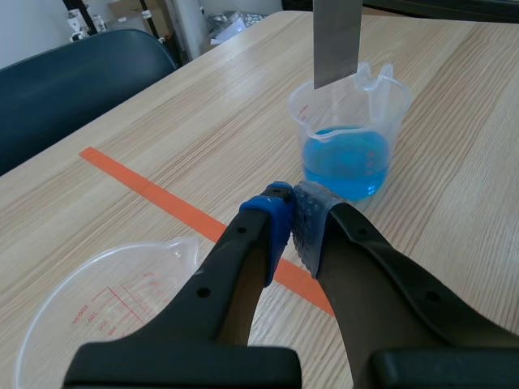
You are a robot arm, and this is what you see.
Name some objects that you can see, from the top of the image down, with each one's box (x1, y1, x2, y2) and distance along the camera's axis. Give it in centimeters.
dark blue chair: [0, 30, 176, 175]; 51.1 cm
cardboard box: [202, 37, 220, 53]; 221.1 cm
clear plastic measuring cup: [289, 62, 410, 201]; 30.8 cm
orange tape strip: [79, 147, 333, 315]; 24.5 cm
clear plastic measuring cup: [15, 237, 199, 389]; 18.5 cm

